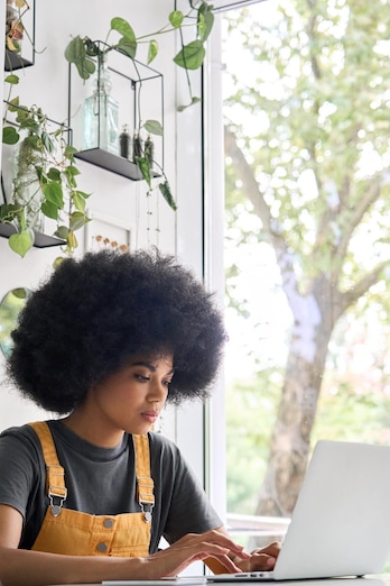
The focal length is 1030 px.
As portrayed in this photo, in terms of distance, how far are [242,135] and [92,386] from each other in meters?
2.03

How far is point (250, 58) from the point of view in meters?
4.18

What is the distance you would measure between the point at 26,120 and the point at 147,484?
1.26m

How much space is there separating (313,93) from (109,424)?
6.95 feet

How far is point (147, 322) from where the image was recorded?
238cm

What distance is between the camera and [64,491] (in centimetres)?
215

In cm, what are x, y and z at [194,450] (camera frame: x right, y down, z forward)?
(0, 61, 395)

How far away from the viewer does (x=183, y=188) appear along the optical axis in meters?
4.05

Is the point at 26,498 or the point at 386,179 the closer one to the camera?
the point at 26,498

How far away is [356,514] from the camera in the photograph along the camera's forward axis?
1.69 metres

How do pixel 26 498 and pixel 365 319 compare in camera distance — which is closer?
pixel 26 498

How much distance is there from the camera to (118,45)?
11.7 feet

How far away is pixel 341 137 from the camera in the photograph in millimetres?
3939

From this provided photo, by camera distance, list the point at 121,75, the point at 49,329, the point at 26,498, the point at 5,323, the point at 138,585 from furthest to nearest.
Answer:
the point at 121,75
the point at 5,323
the point at 49,329
the point at 26,498
the point at 138,585

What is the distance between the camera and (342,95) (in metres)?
3.95

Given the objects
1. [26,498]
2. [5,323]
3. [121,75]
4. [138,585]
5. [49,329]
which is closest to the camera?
[138,585]

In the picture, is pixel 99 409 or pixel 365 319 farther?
pixel 365 319

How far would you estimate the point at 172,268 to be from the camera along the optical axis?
2.53 meters

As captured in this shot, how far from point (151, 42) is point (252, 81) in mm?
616

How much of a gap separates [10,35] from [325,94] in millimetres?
1403

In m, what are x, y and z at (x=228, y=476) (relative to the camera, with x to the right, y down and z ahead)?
(0.13, 0.72, 4.04)

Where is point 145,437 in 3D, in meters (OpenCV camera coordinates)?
(-0.12, 0.34, 2.43)

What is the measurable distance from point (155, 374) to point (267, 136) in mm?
1995
